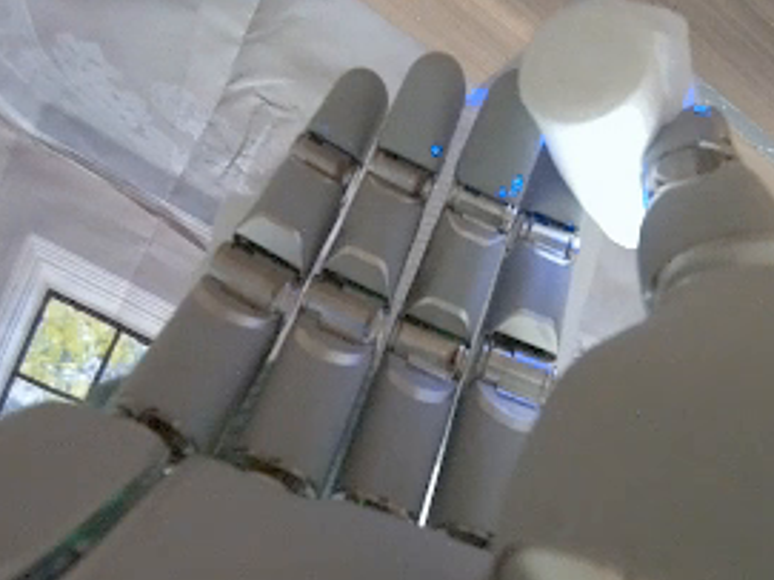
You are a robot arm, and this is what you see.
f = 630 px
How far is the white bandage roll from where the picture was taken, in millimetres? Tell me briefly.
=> Its depth is about 104 mm.
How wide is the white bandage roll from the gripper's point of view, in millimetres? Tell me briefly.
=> 24 mm
